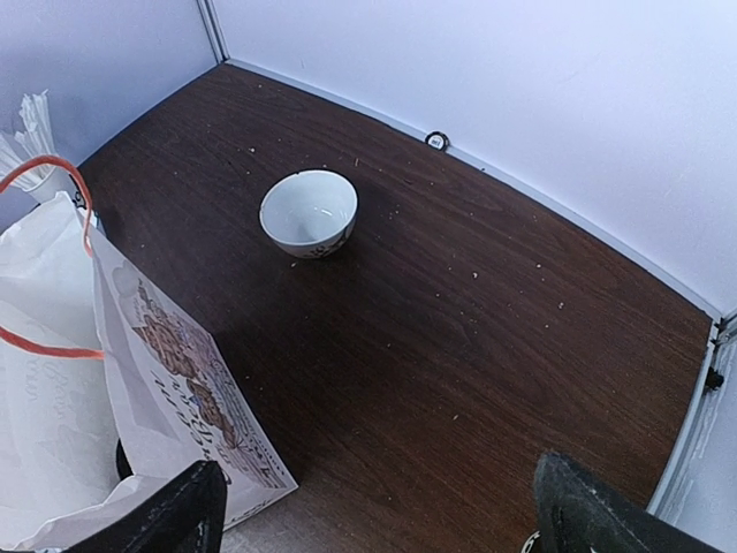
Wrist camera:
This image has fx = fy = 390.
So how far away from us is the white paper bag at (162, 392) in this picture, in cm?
19.5 centimetres
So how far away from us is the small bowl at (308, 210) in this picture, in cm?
50.0 centimetres
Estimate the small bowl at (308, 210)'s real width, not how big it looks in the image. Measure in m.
0.114 metres
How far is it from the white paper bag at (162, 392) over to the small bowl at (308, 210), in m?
0.341 metres
